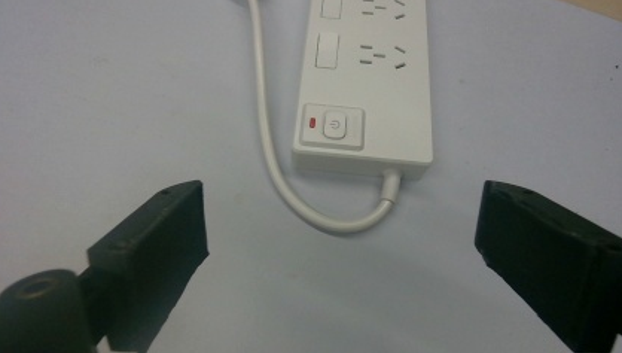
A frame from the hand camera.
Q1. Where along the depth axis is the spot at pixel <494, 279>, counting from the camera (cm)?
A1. Roughly 19.1 centimeters from the viewpoint.

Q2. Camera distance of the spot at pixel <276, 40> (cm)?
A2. I'd estimate 24.8 centimeters.

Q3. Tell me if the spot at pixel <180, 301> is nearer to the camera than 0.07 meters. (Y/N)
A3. N

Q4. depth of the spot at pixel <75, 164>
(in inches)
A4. I'd estimate 8.2 inches.

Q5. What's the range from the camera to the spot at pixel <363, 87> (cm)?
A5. It's 20.6 centimeters away.

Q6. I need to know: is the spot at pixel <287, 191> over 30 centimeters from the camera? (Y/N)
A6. N

